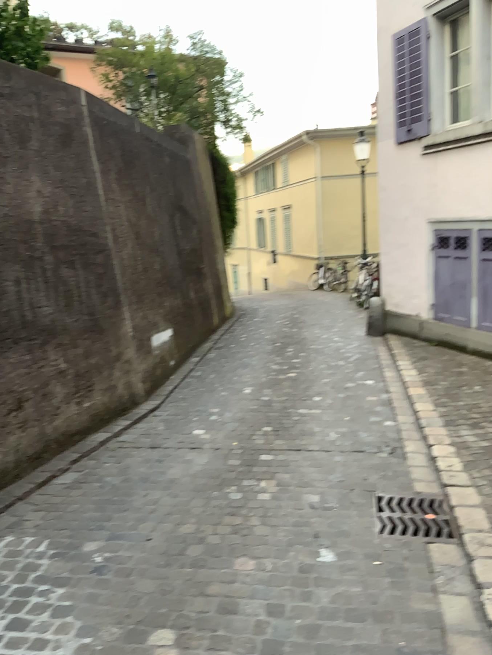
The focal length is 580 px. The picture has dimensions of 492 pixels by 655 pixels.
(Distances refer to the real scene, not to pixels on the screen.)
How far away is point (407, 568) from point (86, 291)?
3.18m

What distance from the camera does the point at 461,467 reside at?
3.55 meters

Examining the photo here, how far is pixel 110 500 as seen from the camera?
11.0ft

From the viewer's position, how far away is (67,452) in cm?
409

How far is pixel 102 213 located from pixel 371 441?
290 cm

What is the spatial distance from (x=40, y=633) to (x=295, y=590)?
1011mm

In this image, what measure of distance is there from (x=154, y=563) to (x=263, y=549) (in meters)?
0.51

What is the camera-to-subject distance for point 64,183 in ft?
14.7

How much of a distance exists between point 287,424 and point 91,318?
1776mm

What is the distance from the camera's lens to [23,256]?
393cm

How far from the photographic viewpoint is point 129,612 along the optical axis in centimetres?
231

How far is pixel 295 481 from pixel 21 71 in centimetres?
330

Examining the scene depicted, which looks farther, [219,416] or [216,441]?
[219,416]

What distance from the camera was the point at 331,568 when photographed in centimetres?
256

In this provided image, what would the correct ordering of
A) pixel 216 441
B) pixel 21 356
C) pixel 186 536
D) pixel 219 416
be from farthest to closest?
pixel 219 416 → pixel 216 441 → pixel 21 356 → pixel 186 536

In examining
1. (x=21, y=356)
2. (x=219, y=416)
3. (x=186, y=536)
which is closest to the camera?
(x=186, y=536)

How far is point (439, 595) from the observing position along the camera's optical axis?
7.71 ft

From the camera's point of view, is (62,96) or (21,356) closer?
(21,356)

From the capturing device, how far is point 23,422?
3.76 m

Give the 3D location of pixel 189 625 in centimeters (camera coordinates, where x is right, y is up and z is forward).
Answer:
(-21, -113, 221)

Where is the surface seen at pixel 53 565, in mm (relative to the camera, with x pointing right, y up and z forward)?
(-880, -1093, 2668)

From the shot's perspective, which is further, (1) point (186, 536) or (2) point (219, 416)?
(2) point (219, 416)

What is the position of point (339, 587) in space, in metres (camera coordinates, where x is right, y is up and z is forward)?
(0.39, -1.08, 2.42)
